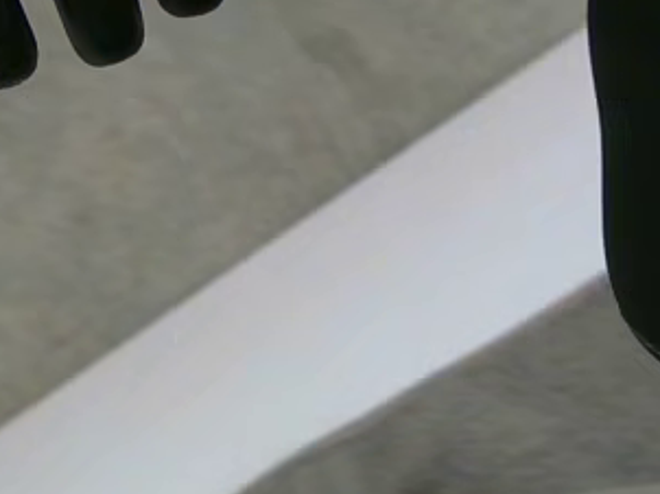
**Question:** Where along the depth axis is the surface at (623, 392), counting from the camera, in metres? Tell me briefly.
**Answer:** In this image, the depth of the surface at (623, 392) is roughly 0.313 metres.

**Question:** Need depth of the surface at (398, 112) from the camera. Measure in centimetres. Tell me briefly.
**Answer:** The distance from the camera to the surface at (398, 112) is 72.2 centimetres.

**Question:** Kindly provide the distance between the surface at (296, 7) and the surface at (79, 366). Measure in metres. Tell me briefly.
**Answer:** Taking depth into account, the surface at (296, 7) and the surface at (79, 366) are 0.327 metres apart.

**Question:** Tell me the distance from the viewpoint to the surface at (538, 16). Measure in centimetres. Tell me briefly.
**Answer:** From where the picture was taken, the surface at (538, 16) is about 75.2 centimetres away.

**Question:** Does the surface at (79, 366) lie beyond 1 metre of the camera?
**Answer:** no

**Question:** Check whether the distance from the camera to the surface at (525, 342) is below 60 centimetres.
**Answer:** yes

